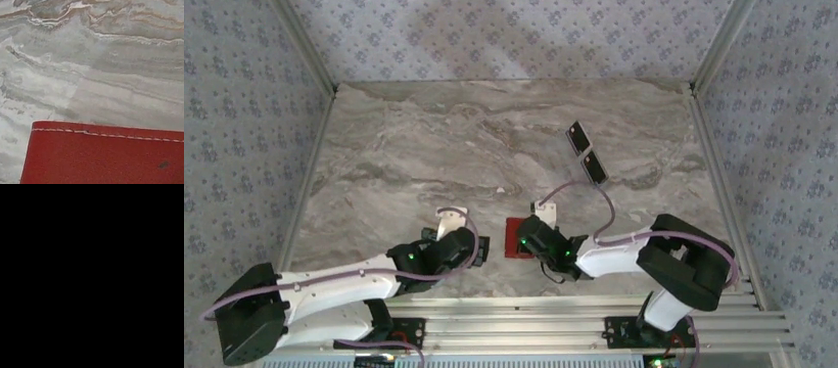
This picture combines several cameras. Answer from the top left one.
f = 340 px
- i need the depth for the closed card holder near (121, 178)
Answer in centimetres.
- 9.6 centimetres
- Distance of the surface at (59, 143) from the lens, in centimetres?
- 10.7 centimetres
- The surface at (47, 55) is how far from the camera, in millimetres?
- 136 millimetres
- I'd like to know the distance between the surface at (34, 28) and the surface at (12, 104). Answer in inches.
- 1.3 inches
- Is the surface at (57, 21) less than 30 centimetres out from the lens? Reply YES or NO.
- YES
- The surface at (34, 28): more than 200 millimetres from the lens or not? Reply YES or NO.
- NO
